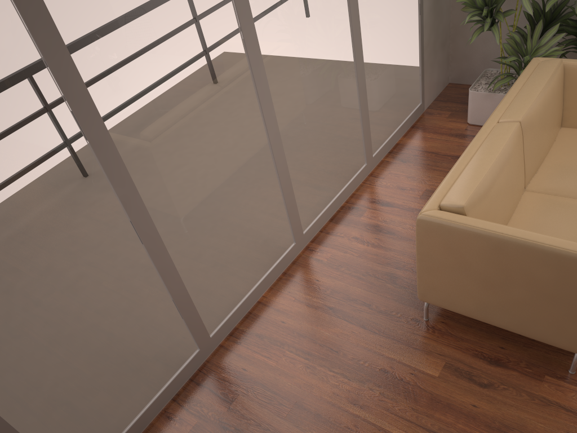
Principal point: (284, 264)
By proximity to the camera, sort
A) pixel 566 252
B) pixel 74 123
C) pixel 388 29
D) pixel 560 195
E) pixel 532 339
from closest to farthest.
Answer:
1. pixel 74 123
2. pixel 566 252
3. pixel 532 339
4. pixel 560 195
5. pixel 388 29

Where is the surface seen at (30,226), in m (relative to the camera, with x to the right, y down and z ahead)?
(-0.98, -0.15, 1.92)

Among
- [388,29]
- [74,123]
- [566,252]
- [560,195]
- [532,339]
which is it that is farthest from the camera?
[388,29]

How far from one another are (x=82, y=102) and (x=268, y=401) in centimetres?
176

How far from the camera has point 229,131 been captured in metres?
2.64

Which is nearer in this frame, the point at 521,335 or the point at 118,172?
the point at 118,172

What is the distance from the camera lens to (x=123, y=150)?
2155mm

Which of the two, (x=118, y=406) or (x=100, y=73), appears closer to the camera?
(x=100, y=73)

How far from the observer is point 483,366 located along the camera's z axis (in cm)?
265

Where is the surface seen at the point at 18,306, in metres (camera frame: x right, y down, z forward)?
(-1.06, 0.17, 1.98)

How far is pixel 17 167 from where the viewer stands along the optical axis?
71.7 inches

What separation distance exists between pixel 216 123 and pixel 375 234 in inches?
59.6

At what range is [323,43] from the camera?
10.1ft

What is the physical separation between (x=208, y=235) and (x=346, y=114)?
1485 millimetres

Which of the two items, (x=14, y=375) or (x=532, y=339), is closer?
(x=14, y=375)

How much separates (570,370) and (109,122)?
2.48 meters

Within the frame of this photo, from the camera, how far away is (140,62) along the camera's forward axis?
210 centimetres

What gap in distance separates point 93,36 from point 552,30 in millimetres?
3193

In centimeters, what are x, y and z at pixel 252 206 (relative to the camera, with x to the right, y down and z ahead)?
(-20, -35, 298)

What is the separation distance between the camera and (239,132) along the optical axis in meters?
2.71

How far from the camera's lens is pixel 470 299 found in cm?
258

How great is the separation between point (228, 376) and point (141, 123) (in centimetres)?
151

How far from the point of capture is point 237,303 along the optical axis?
3.14 meters
